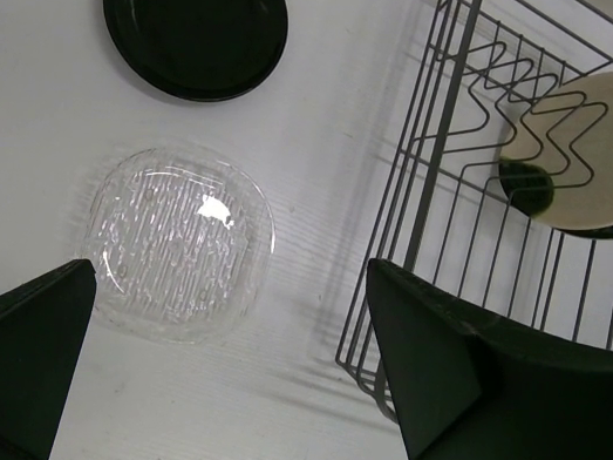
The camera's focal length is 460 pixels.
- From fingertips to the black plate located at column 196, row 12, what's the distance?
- 290 millimetres
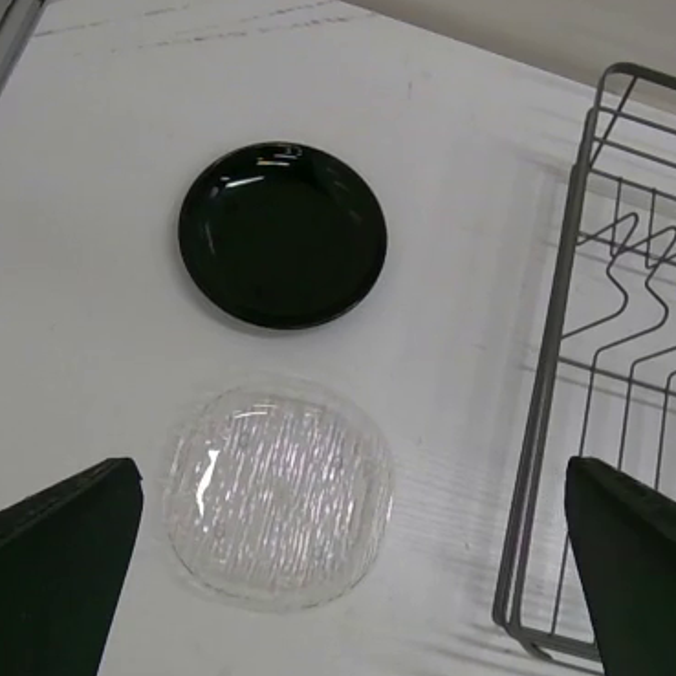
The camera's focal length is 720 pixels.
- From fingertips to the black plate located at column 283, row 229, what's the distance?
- 404 millimetres
